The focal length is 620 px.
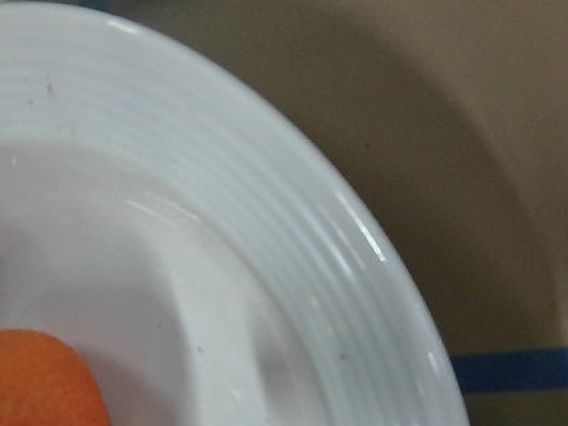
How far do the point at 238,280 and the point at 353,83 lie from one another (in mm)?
54

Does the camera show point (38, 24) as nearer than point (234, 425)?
Yes

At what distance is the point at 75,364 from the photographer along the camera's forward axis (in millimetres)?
171

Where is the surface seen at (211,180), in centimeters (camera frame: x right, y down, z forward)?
(-1.6, -0.7, 13.4)

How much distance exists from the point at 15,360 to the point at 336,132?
100 millimetres

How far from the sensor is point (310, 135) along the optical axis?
0.153 metres

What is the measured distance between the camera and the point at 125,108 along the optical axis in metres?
0.138

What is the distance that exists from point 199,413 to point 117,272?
0.152ft

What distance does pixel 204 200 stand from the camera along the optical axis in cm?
13.7

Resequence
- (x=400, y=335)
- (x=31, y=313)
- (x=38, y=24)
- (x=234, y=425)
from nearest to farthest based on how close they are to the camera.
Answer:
(x=400, y=335) → (x=38, y=24) → (x=234, y=425) → (x=31, y=313)

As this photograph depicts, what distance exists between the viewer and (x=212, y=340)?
0.167 metres

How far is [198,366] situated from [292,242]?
0.062 m

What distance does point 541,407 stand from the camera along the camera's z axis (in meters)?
0.142

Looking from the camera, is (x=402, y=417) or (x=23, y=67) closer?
(x=402, y=417)

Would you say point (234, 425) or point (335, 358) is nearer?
point (335, 358)

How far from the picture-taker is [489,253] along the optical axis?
141 millimetres

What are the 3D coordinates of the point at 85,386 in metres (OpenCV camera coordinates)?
(-0.055, 0.048, 0.169)

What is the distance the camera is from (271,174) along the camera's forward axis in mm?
125

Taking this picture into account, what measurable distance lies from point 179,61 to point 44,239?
81mm

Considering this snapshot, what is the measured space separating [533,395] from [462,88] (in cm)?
7.1

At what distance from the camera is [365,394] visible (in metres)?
0.129

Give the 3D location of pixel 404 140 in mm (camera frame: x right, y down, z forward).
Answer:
(27, -16, 144)

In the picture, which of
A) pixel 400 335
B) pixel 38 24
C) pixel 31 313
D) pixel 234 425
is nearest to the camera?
pixel 400 335
